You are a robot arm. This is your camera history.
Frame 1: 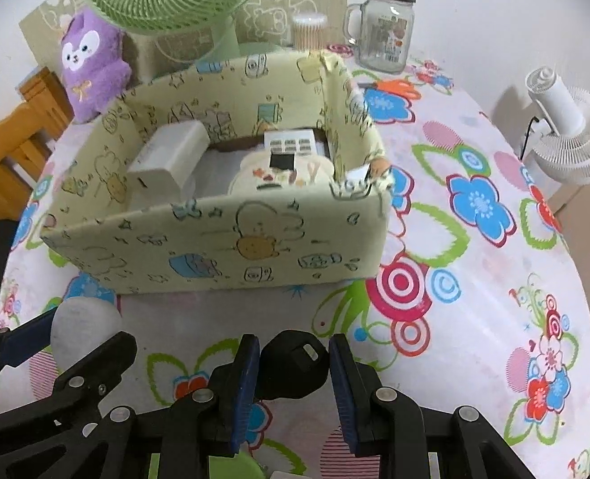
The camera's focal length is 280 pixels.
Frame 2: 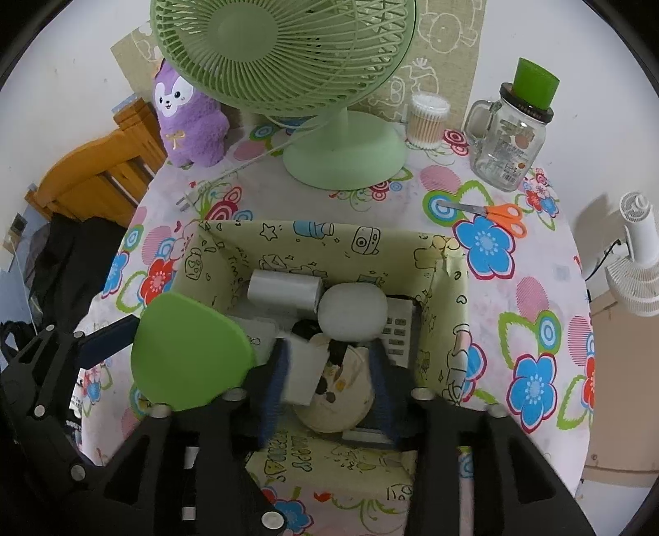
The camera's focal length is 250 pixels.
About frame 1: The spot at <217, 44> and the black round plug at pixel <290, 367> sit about four hundred six millimetres from each other.
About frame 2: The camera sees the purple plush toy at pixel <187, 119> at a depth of two hundred seventy-three millimetres.
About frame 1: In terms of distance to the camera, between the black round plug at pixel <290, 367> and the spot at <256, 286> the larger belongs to the spot at <256, 286>.
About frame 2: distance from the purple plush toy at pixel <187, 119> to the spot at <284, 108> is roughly two hundred three millimetres
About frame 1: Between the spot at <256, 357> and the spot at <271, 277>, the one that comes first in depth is the spot at <256, 357>.
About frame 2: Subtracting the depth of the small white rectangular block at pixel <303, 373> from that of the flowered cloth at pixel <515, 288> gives thirty-nine millimetres.
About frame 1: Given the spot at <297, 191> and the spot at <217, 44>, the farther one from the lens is the spot at <217, 44>.
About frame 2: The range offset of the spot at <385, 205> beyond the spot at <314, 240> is one hundred fifteen millimetres.
